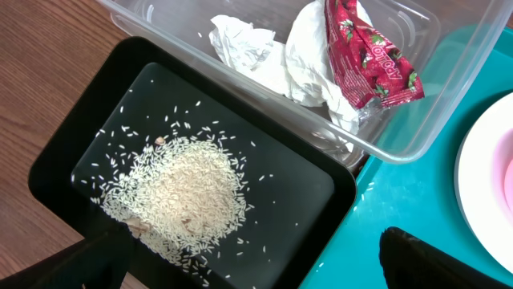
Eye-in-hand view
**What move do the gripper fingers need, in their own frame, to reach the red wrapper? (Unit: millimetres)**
right 95 mm, up 32 mm, forward 143 mm

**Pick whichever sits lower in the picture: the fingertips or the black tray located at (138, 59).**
the fingertips

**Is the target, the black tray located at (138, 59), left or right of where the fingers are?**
left

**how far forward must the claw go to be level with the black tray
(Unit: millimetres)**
around 222 mm

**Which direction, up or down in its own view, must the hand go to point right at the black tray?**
up

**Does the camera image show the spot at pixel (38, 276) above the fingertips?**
no

